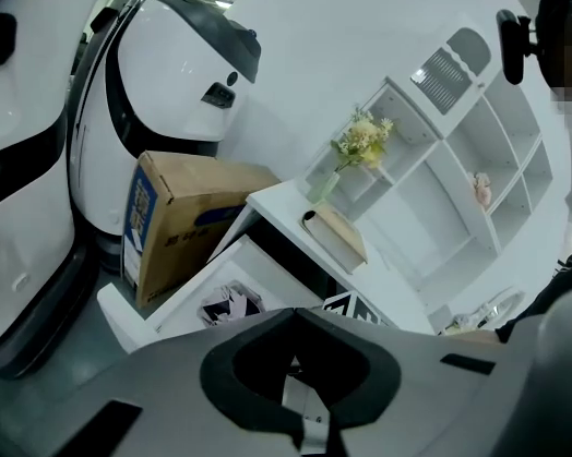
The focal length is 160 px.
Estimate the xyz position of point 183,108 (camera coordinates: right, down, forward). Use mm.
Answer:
(-319, -371, 401)

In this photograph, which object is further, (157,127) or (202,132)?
(202,132)

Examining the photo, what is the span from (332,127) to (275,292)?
801mm

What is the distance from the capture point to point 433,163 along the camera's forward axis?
1.978 ft

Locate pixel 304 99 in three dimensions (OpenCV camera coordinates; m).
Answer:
(0.087, -0.669, 0.724)

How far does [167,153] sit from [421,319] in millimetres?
1093

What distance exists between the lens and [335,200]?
0.85 meters

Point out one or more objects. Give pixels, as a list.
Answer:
- umbrella (230, 304)
- drawer (138, 328)

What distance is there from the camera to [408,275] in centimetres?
89.6

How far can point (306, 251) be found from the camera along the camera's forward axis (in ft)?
1.02

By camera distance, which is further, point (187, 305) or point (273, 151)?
point (273, 151)

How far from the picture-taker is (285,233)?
0.30 metres

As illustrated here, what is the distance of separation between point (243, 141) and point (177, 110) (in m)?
0.51

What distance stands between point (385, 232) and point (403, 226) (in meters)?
0.11

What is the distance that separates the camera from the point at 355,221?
633 millimetres

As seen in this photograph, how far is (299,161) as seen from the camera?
2.760 ft

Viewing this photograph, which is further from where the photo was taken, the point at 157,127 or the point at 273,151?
the point at 273,151

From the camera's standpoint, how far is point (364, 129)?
0.37 meters
